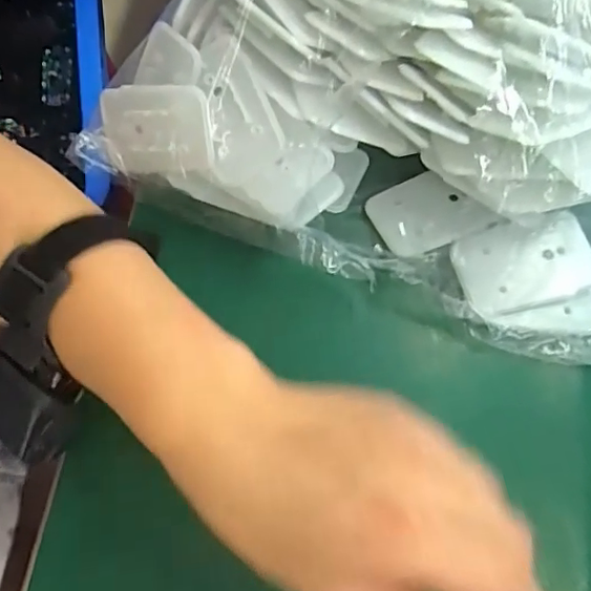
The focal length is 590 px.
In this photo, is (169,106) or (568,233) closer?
(169,106)

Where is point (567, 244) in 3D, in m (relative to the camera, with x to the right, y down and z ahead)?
(0.139, -0.029, 0.312)

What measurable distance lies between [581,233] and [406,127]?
10.7 centimetres

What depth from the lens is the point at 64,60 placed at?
1.765 ft

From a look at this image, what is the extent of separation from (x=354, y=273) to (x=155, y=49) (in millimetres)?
153

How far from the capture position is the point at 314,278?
324mm

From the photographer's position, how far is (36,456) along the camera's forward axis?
9.95 inches

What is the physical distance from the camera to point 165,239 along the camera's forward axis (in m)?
0.318

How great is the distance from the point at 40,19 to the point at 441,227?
1.545 feet

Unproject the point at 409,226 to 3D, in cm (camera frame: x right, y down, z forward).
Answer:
(6.1, -3.9, 32.1)

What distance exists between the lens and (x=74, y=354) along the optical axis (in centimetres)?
24.3

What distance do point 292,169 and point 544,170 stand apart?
4.56 inches

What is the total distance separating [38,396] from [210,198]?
121 millimetres

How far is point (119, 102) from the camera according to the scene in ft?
0.945

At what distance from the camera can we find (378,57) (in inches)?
11.18

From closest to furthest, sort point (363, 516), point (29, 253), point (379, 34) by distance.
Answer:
point (363, 516), point (29, 253), point (379, 34)

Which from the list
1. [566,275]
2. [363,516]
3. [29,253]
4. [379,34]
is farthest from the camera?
[566,275]

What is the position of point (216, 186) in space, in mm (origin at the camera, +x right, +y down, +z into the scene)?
(-40, -56, 291)

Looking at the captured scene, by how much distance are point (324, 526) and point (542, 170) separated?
179 millimetres

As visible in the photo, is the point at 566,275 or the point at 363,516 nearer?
the point at 363,516

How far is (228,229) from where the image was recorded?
11.90 inches

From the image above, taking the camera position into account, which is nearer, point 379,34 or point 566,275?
point 379,34

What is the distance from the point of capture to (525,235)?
0.316 metres
